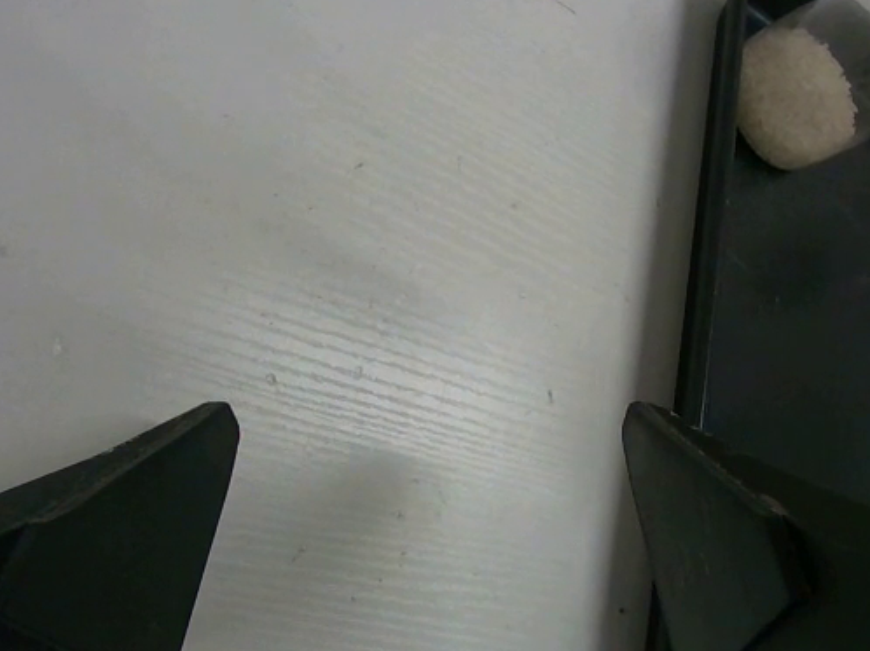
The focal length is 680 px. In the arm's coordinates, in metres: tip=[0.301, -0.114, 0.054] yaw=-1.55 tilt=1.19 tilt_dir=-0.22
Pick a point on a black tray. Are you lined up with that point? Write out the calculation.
Black tray: pixel (832, 360)
Going straight down, the gripper lands at: (350, 436)
Gap right in the picture ≈ 0.223 m
Gap up in the picture ≈ 0.042 m
Picture right, in the arm's axes = (cos(yaw), sin(yaw)) = (cos(-1.55), sin(-1.55)) = (0.021, -1.000)
Picture up, in the arm's axes = (-sin(yaw), cos(yaw)) = (1.000, 0.021)
Move = gap right · picture right + gap up · picture up = 0.223 · (0.021, -1.000) + 0.042 · (1.000, 0.021) = (0.047, -0.222) m
Target = tip + move = (0.301, -0.114) + (0.047, -0.222) = (0.348, -0.336) m
Distance to move = √(0.047² + (-0.222)²) = 0.227 m
Lined up (within 0.02 m)? 0.227 ≥ 0.02, so no
